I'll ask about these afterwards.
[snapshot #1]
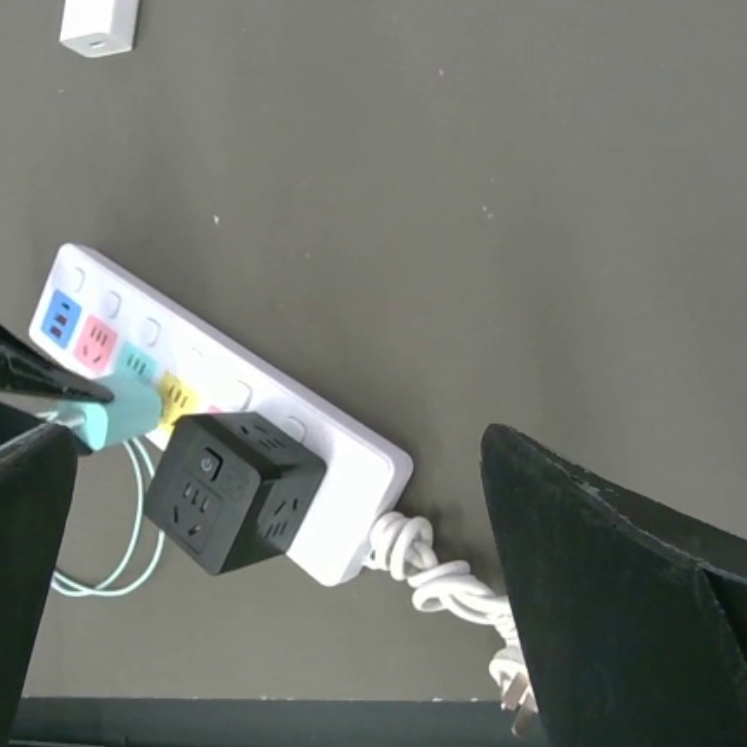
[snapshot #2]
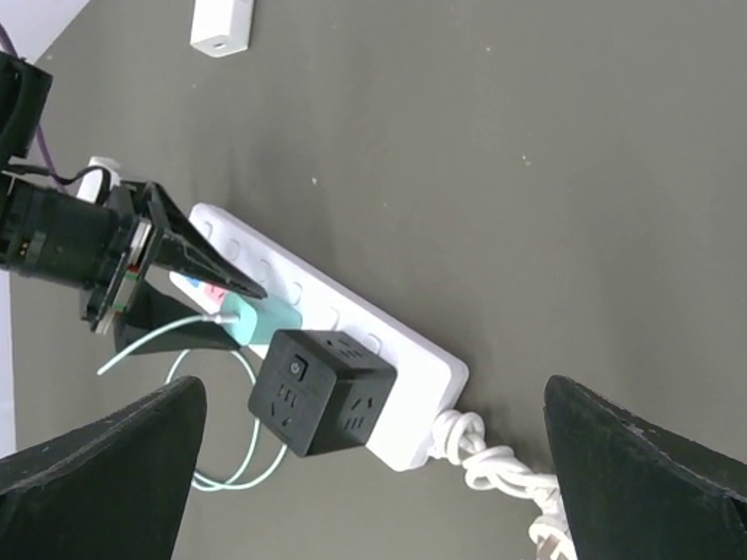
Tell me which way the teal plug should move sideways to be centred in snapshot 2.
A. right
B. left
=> A
